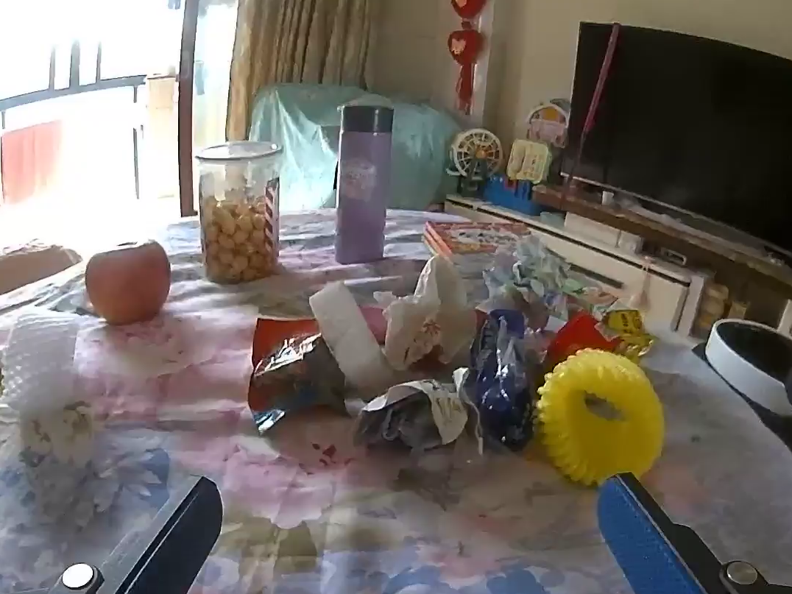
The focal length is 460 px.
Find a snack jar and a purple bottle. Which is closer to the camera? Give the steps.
Snack jar: pixel (239, 174), depth ≈ 41.4 cm
Purple bottle: pixel (366, 127), depth ≈ 46.5 cm
Compare the depths: 41.4 < 46.5
Closer to the camera: snack jar
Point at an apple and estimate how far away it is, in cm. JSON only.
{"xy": [129, 280], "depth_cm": 34.0}
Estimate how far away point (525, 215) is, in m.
1.618
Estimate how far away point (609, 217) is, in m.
1.389
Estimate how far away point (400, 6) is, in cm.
181.9
